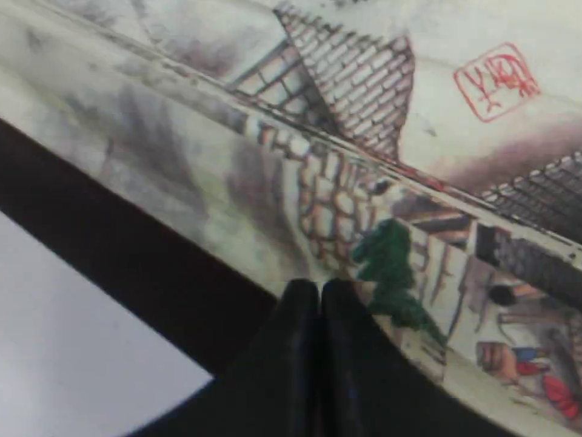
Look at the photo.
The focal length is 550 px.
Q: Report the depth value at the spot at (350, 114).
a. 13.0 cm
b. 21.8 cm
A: a
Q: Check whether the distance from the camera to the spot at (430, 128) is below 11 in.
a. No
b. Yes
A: b
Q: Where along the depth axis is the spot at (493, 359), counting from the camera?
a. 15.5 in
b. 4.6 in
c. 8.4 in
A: b
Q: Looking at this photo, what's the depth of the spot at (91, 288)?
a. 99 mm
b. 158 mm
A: b
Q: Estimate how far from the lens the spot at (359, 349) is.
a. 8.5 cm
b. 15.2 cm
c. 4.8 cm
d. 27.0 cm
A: a
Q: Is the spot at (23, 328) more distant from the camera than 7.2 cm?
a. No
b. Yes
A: b
